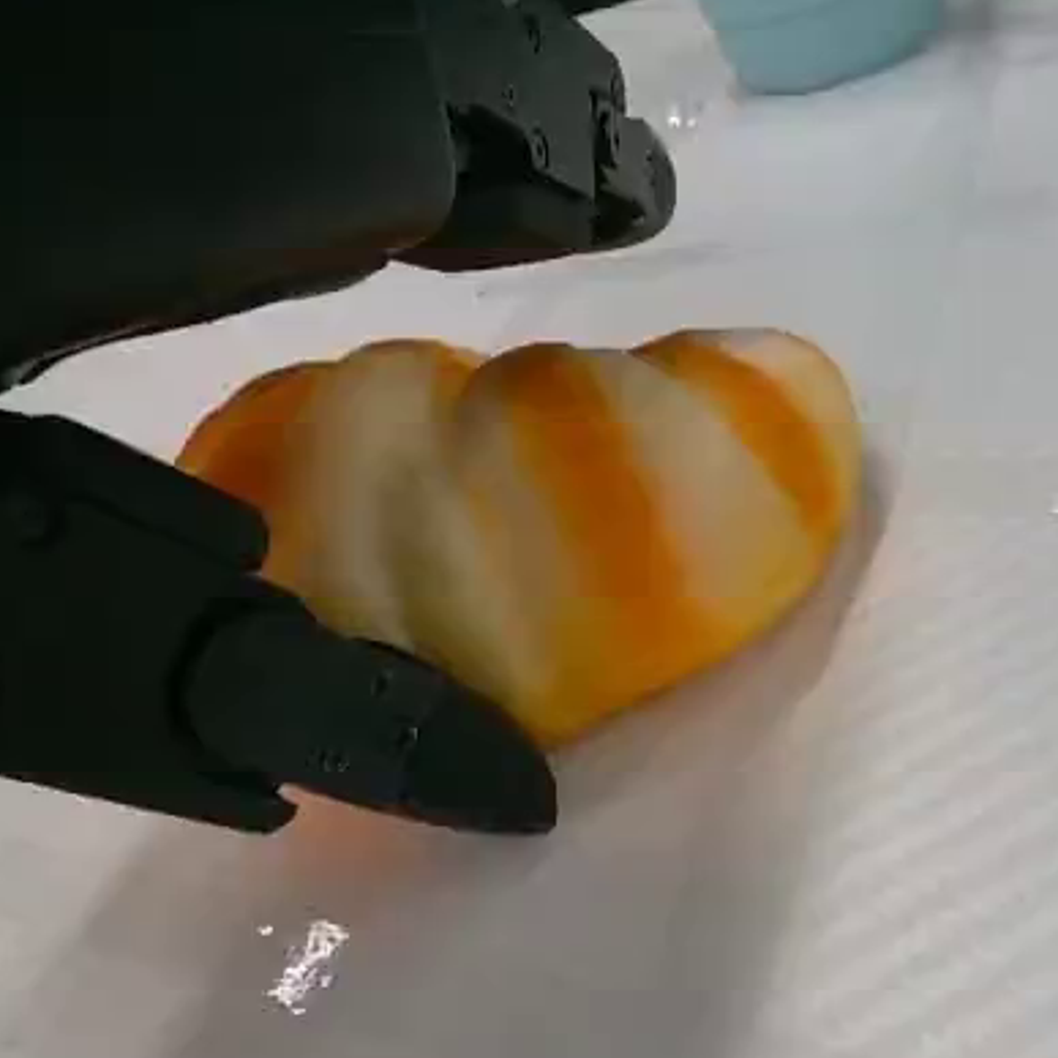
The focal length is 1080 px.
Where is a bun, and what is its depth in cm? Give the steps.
Location: (568, 514)
Edge pixels: (517, 349), (529, 733)
Size in the image = √((529 − 517)² + (733 − 349)²) = 384 px
Physical size ≈ 5.0 cm
Depth = focal length × physical size ÷ size in the image = 1080 × 5.0 ÷ 384 = 14.1 cm
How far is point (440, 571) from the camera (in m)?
0.132
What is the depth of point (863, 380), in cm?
19.3
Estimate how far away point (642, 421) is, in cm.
14.0
